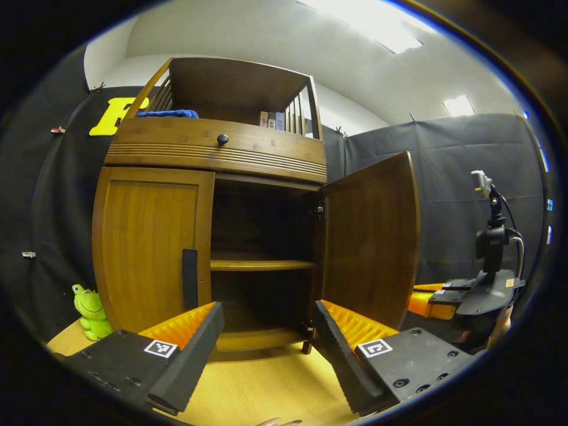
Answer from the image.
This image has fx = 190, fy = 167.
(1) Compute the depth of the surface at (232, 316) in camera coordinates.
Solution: 63.1 cm
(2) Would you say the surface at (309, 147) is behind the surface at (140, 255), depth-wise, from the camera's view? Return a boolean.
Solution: true
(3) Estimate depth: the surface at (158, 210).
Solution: 35.3 cm
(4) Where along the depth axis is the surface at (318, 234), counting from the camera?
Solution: 51.2 cm
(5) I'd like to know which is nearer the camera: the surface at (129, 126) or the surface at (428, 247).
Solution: the surface at (129, 126)
